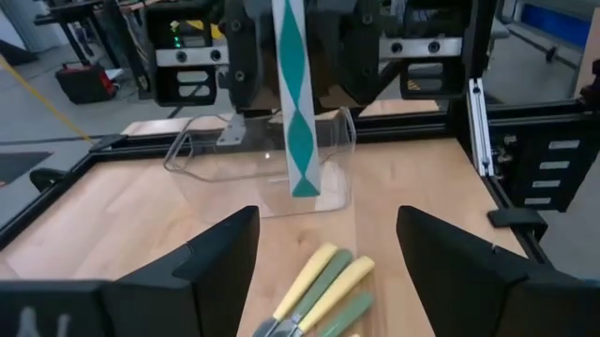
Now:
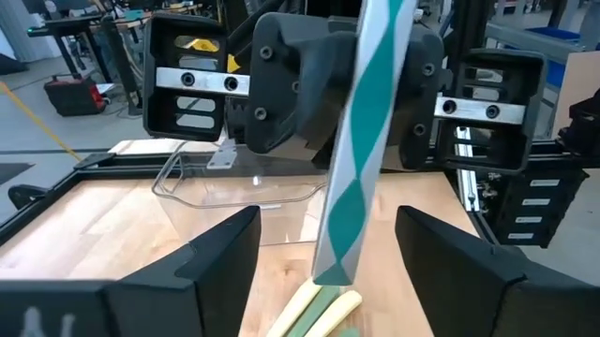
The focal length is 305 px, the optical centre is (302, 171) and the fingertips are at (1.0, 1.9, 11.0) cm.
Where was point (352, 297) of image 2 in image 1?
[363, 263]
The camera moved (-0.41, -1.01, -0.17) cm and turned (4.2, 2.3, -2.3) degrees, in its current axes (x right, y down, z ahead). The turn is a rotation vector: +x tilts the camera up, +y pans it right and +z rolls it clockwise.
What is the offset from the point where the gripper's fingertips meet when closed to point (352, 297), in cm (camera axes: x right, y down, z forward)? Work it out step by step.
Same point in image 1: (363, 263)
Lens distortion: small
With the camera's turn undone = (363, 263) rotated by (-4.2, -2.3, 2.3) degrees = (347, 289)
Shift in y = 289 − 297 = -8 px, too small to triangulate
Depth ≈ 34.3 cm
Right of the camera = (x − centre x) × depth / focal length = (352 − 302) × 34.3 / 305 = 5.6 cm
Down from the camera = (y − centre y) × depth / focal length = (297 − 171) × 34.3 / 305 = 14.2 cm
Offset = (right, down, depth) − fingertips = (5.6, 14.2, 34.3) − (1.0, 1.9, 11.0) = (4.6, 12.3, 23.3) cm
Between the fingers? no
